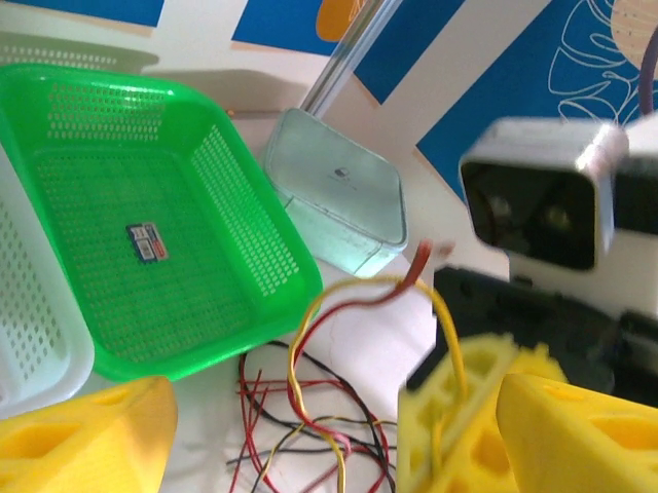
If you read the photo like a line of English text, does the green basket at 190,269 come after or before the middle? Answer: before
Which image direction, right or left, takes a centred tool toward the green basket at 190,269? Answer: left
